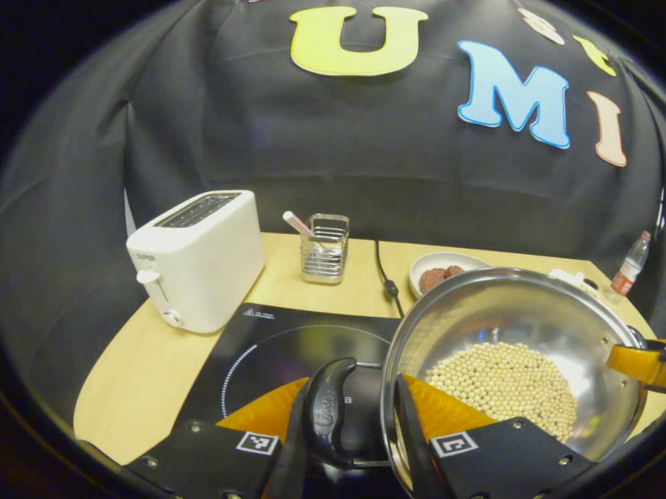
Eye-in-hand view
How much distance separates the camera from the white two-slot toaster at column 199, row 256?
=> 29.5 centimeters.
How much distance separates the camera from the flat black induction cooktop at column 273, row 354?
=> 26.3 centimeters.
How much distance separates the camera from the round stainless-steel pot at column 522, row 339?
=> 19.0 centimeters.
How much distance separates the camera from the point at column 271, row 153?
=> 56.1 centimeters.
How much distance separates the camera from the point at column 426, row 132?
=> 49.5 centimeters.
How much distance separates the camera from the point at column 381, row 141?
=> 52.4 centimeters.
